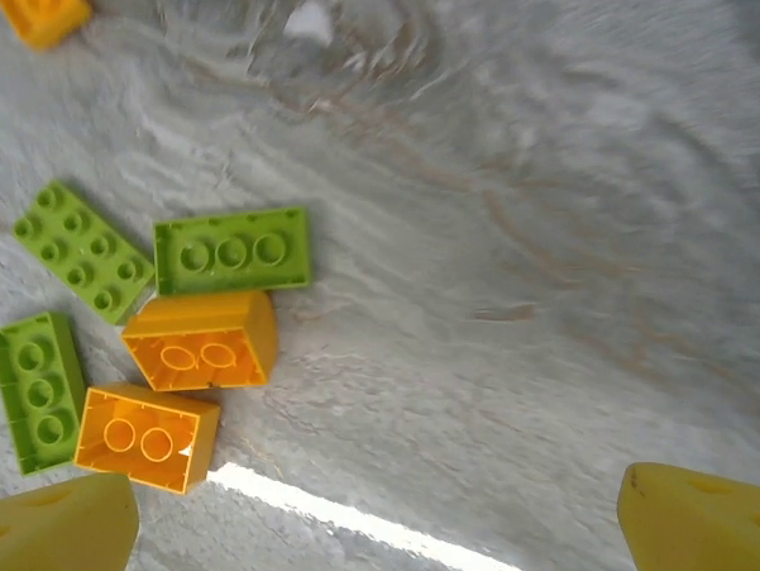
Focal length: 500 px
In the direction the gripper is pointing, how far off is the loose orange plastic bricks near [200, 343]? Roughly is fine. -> 9 cm
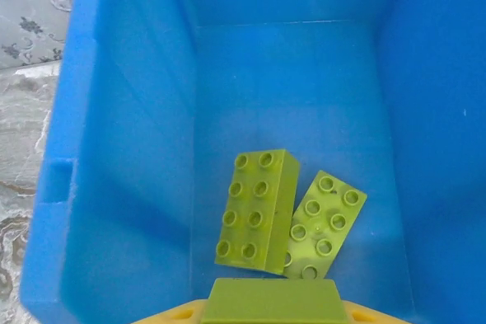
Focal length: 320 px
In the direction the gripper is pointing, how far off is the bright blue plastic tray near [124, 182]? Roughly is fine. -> 4 cm
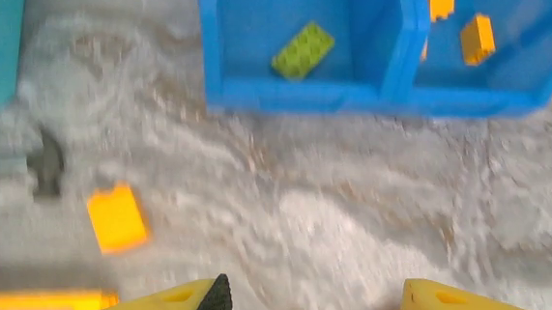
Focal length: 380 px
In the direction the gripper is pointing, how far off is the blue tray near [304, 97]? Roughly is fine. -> 23 cm
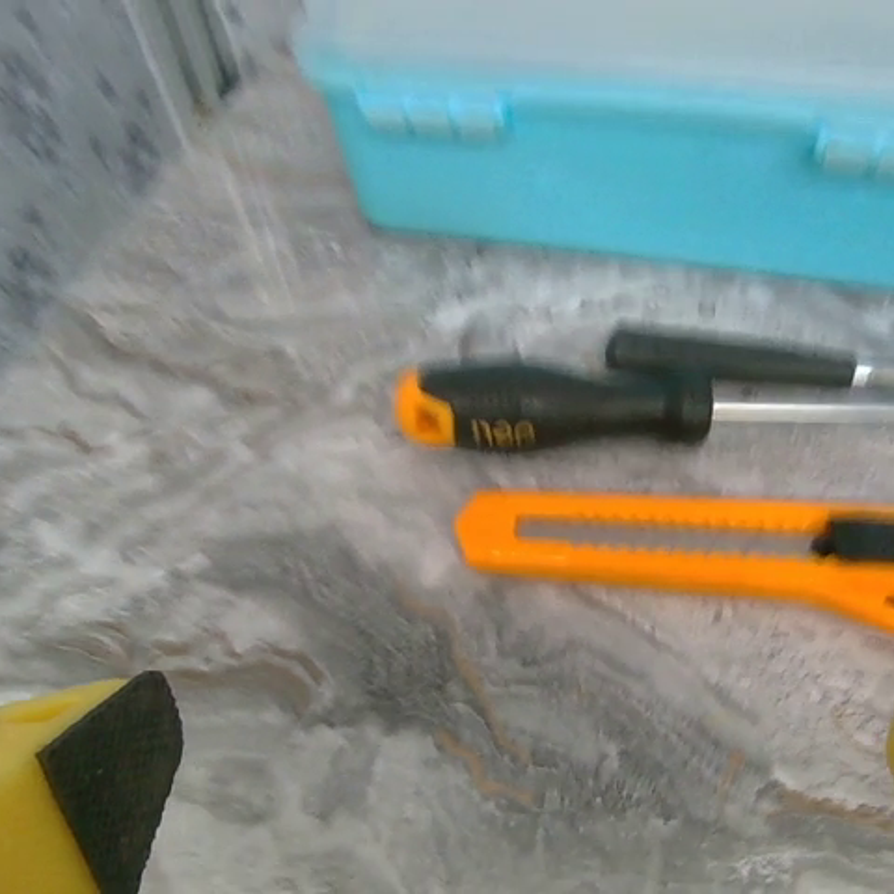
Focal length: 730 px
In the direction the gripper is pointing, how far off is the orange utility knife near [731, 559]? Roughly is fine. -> 10 cm
